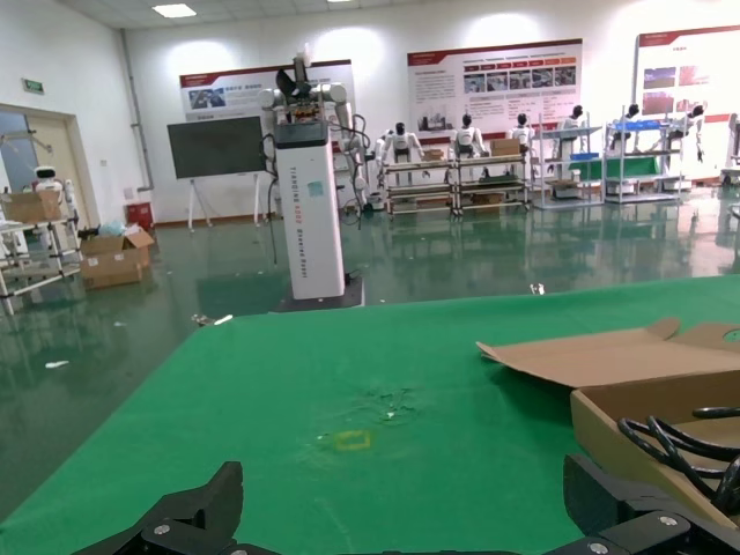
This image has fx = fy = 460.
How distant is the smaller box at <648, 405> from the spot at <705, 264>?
12.0 ft or so.
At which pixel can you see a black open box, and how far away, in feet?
I'd need a view that shows the black open box, and this one doesn't.
